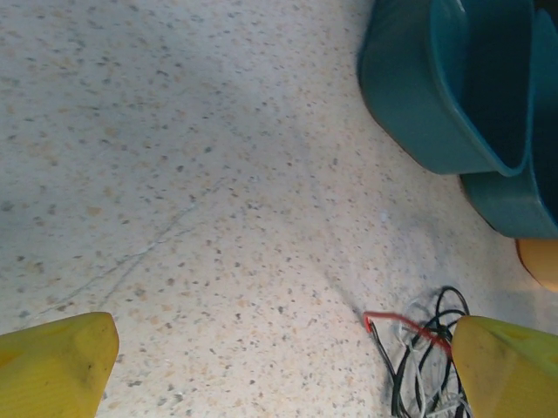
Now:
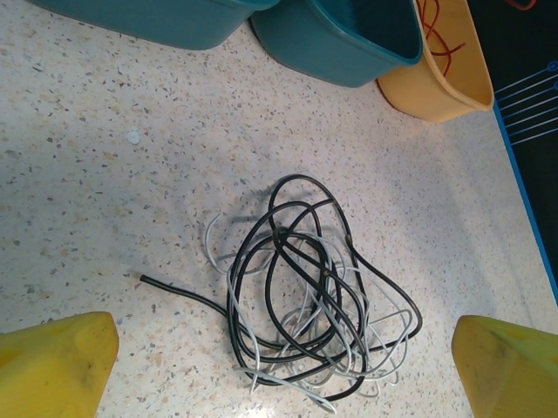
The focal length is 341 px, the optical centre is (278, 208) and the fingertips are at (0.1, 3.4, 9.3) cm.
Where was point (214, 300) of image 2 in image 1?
[386, 357]
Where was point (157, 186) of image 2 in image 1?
[384, 257]
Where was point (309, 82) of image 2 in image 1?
[477, 219]
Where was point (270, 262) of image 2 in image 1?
[424, 348]
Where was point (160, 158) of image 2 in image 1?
[391, 238]
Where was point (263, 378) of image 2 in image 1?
out of view
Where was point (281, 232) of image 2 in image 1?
[442, 331]
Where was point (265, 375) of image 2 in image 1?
out of view
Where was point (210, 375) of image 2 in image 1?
[369, 413]
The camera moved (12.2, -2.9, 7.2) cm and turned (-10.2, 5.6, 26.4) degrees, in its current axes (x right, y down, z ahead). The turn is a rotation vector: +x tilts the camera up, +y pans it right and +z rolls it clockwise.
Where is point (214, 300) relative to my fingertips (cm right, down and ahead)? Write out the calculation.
Same point in image 1: (386, 357)
Lens distortion: small
With the camera's turn undone = (386, 357) rotated by (10.2, -5.6, -26.4) degrees = (385, 238)
Shift in x = 385 - 214 = 171 px
Pixels from centre = 385 - 278 = 107 px
Depth = (focal length * move right - pixels from centre * move ahead) / shift = (341 * 12.2 - 107 * 7.2) / 171 = (4160.2 - 770.4) / 171 = 3389.8 / 171 = 19.8 cm
Right of the camera = (x - centre x) * depth / focal length = (214 - 278) * 19.8 / 341 = -3.7 cm
Down from the camera = (y - centre y) * depth / focal length = (300 - 208) * 19.8 / 341 = 5.3 cm
Offset = (right, down, depth) - fingertips = (-3.7, 5.3, 19.8) - (0.1, 3.4, 9.3) = (-3.8, 1.9, 10.5) cm
Between the fingers? no
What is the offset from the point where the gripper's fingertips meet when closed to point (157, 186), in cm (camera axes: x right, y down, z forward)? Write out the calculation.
Same point in image 1: (384, 257)
Lens distortion: small
With the camera's turn undone = (384, 257) rotated by (10.2, -5.6, -26.4) degrees = (346, 154)
Shift in x = 346 - 157 = 189 px
Pixels from centre = 346 - 278 = 68 px
Depth = (focal length * move right - pixels from centre * move ahead) / shift = (341 * 12.2 - 68 * 7.2) / 189 = (4160.2 - 489.6) / 189 = 3670.6 / 189 = 19.4 cm
Right of the camera = (x - centre x) * depth / focal length = (157 - 278) * 19.4 / 341 = -6.9 cm
Down from the camera = (y - centre y) * depth / focal length = (186 - 208) * 19.4 / 341 = -1.3 cm
Offset = (right, down, depth) - fingertips = (-6.9, -1.3, 19.4) - (0.1, 3.4, 9.3) = (-7.0, -4.7, 10.1) cm
Between the fingers? no
